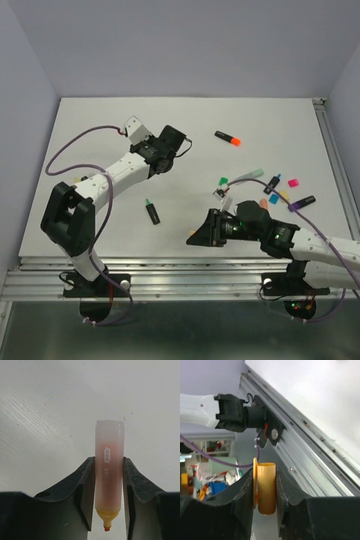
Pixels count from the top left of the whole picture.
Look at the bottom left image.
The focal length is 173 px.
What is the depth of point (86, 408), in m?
0.286
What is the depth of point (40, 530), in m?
0.048
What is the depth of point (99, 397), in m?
0.295
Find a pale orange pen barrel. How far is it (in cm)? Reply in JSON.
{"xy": [108, 433], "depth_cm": 13.5}
